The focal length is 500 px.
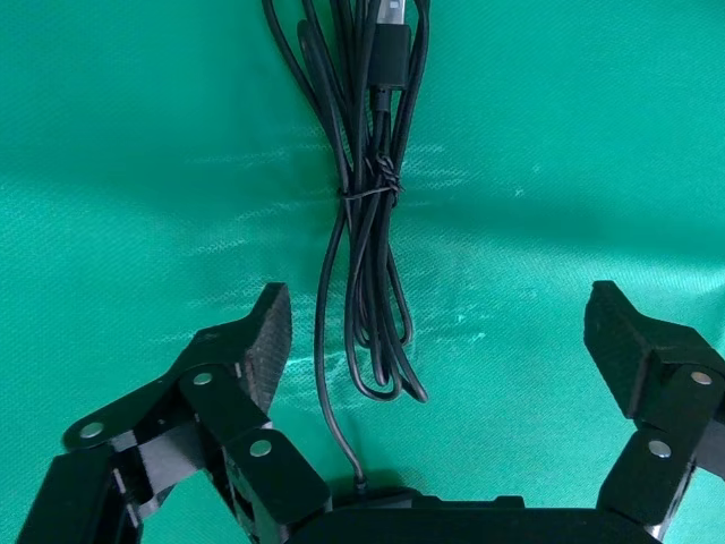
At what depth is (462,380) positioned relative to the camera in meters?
0.20

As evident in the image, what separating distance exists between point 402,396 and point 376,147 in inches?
3.79

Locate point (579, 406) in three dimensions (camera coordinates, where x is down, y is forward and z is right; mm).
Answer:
(60, 210, 96)

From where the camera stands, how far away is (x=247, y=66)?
155mm

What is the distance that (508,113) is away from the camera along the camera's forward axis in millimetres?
172

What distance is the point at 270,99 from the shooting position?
0.16m

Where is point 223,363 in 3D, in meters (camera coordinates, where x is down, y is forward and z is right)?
(0.020, 0.111, -0.030)

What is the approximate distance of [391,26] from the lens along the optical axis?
144 mm

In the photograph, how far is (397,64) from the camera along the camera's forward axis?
147 mm

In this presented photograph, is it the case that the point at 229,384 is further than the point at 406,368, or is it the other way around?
the point at 406,368

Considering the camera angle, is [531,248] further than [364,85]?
Yes

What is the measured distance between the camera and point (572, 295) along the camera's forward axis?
195mm

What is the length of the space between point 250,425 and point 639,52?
0.601 feet

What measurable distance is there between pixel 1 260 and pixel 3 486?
0.08m

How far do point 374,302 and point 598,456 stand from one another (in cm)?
13.9

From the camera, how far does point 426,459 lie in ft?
0.67

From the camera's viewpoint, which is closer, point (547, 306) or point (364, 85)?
point (364, 85)
